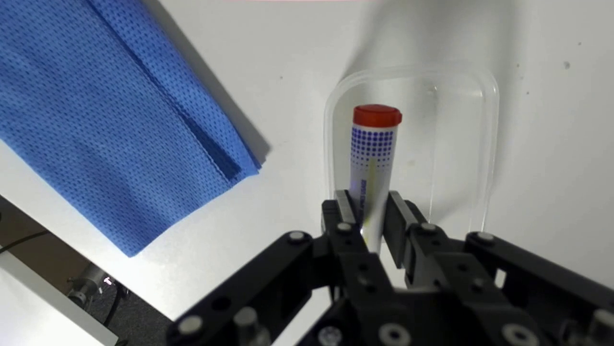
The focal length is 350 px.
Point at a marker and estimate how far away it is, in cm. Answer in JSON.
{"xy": [373, 149], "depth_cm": 14.8}
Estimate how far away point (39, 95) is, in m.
0.227
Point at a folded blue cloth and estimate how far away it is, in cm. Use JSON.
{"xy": [120, 120], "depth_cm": 24.1}
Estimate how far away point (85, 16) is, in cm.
21.4
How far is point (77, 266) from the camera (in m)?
0.564
